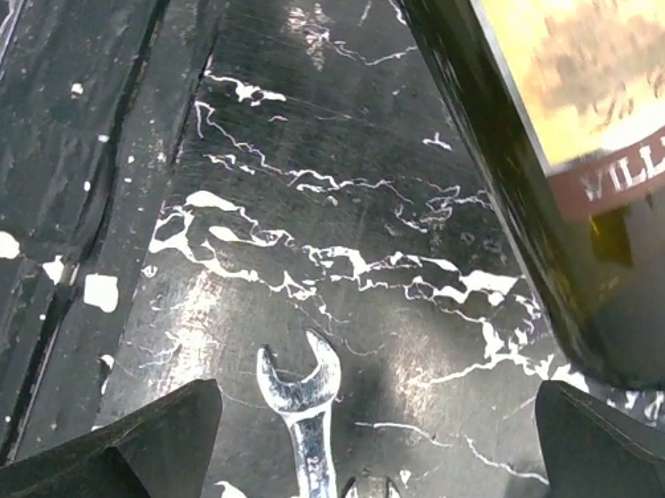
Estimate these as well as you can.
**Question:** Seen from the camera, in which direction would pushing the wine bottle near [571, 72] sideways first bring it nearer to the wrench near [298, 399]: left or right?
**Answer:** left

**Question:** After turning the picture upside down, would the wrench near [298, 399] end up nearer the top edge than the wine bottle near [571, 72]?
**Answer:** yes

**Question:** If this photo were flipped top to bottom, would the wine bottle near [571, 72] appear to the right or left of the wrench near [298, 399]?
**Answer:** right

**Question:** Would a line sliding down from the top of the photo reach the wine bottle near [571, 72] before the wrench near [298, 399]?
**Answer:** yes

